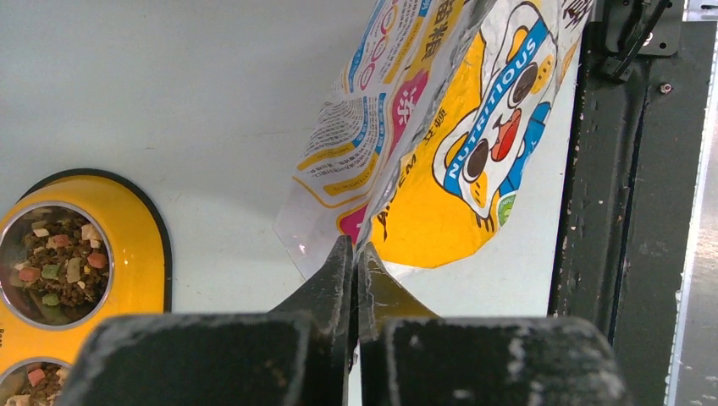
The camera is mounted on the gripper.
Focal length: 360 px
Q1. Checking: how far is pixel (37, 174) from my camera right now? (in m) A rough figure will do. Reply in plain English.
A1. From the lens, pixel (37, 174) is about 0.44 metres away.

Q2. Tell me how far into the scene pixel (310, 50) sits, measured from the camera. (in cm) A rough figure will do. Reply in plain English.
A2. The distance from the camera to pixel (310, 50) is 40 centimetres.

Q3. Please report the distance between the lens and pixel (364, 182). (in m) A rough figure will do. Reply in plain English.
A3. Pixel (364, 182) appears at a camera distance of 0.18 metres.

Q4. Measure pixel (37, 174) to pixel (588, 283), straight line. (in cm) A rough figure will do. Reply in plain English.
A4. As the crow flies, pixel (37, 174) to pixel (588, 283) is 65 centimetres.

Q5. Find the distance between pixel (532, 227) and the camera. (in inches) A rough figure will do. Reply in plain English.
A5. The range from the camera to pixel (532, 227) is 15 inches.

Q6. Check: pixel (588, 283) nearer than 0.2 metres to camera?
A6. No.

